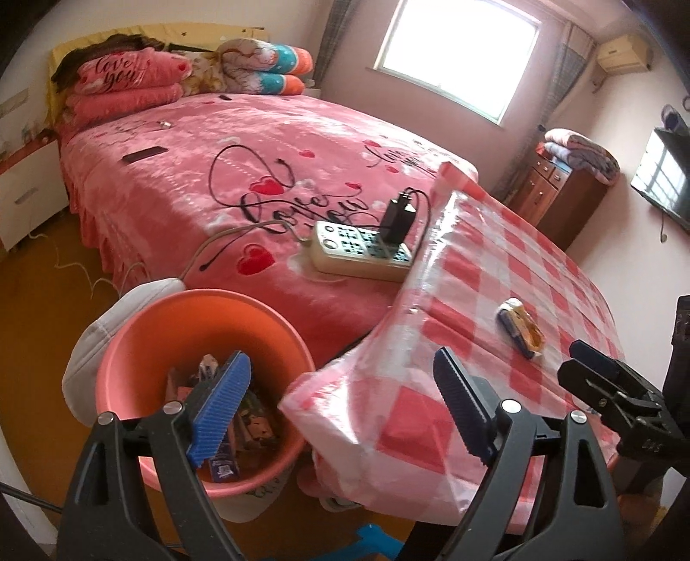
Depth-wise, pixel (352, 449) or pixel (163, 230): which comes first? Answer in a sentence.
That's pixel (352, 449).

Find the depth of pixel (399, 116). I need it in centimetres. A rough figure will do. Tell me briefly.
Somewhere near 228cm.

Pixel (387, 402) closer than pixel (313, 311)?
yes

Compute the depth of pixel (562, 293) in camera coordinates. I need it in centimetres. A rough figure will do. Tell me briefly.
Maybe 38cm.

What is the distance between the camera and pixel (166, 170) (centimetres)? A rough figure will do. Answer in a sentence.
The depth is 47cm.

